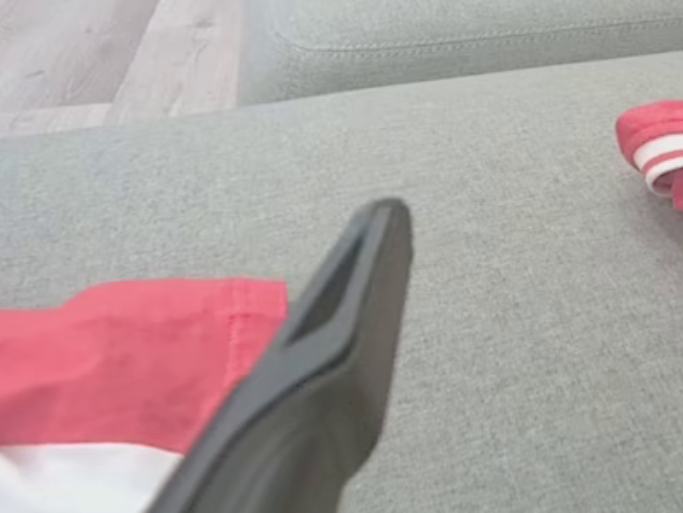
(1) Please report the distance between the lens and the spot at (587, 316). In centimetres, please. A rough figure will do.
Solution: 30cm
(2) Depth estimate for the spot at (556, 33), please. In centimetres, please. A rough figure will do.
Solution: 66cm
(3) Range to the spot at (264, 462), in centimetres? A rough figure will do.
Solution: 8cm
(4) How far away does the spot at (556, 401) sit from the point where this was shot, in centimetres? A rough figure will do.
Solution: 28cm
